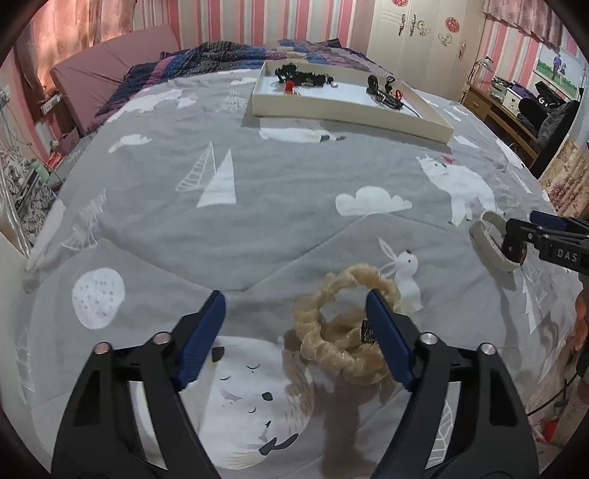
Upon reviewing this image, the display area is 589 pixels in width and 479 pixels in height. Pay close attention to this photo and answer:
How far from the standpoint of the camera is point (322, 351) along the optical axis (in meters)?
0.104

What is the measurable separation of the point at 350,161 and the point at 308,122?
9.5 cm

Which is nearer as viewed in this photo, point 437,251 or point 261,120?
point 437,251

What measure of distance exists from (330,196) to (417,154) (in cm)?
17.0

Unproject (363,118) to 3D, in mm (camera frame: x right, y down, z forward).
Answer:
(98, -166, 285)

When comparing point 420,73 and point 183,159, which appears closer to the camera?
point 183,159

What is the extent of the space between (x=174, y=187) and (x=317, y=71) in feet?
1.345

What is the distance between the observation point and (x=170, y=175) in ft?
0.671

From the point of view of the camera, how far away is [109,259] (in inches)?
5.75

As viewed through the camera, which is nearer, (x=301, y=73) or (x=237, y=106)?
(x=237, y=106)

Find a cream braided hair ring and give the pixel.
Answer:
(342, 324)

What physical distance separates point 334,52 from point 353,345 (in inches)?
92.51

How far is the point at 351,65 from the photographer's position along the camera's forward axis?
129.8cm

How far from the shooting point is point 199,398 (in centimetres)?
10.2

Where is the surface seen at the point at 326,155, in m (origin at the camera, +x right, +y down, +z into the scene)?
(0.036, -0.088, 0.240)

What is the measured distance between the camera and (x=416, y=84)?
80.30 inches

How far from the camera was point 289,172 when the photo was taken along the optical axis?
0.715ft

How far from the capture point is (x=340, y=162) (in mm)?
235
